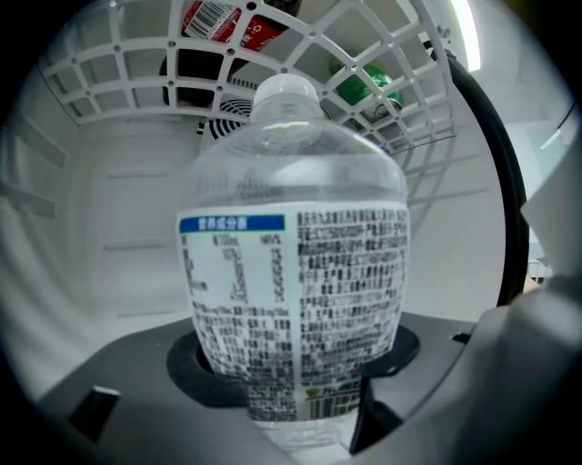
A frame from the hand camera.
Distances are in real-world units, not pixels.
Can you estimate how far pixel (390, 155) is from pixel (177, 176)? A rough figure will do.
They're about 25 centimeters apart.
Which one is deeper in the image, pixel (208, 142) or pixel (417, 260)?
Pixel (417, 260) lies farther out.
between pixel (390, 155) and pixel (236, 122) which is further from camera
Pixel (390, 155) is further away.
Is pixel (187, 131) set back farther from the camera than pixel (416, 187)? Write 1 for yes and 0 for no.
0
How far off is pixel (177, 176) from whoever took this picture? A rough figure will do.
The camera is 9 centimeters from pixel (177, 176).
Between pixel (417, 260) and pixel (208, 142), what's the distance? A rough figure will do.
About 26 centimeters, straight-line.
